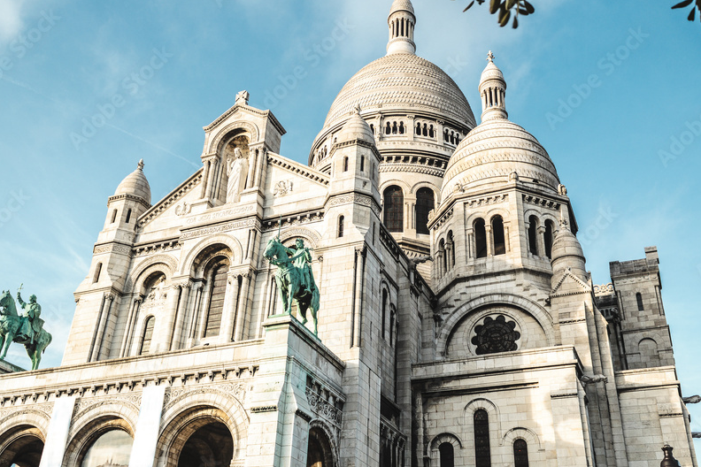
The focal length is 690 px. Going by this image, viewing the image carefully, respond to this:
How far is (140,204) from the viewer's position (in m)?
33.5

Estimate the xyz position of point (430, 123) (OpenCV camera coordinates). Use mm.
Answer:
(5851, -8046, 50391)

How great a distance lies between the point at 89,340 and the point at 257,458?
1373 centimetres

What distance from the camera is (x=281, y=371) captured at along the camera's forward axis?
792 inches

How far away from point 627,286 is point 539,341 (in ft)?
27.2

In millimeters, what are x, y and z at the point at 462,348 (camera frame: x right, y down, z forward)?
(5330, 5497, 32620)

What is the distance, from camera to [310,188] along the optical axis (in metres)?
29.8

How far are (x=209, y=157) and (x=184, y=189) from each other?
1973mm

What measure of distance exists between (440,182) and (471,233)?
11.5 meters

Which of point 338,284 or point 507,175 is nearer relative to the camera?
point 338,284

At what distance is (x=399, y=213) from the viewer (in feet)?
148

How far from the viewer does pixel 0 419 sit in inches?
968

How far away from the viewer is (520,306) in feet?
107

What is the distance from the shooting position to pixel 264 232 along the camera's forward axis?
29917 mm

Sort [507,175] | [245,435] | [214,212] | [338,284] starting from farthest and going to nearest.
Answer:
[507,175] > [214,212] > [338,284] > [245,435]

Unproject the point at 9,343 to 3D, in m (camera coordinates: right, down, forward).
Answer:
(-13.33, 4.30, 26.86)

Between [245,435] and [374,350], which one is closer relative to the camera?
[245,435]

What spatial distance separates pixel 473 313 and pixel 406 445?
27.5ft

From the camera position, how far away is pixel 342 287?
25.5 meters

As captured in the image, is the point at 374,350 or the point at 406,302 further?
the point at 406,302

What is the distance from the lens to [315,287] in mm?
23100

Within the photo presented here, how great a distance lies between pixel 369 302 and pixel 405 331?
4940 millimetres

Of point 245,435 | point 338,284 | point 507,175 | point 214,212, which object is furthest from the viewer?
point 507,175
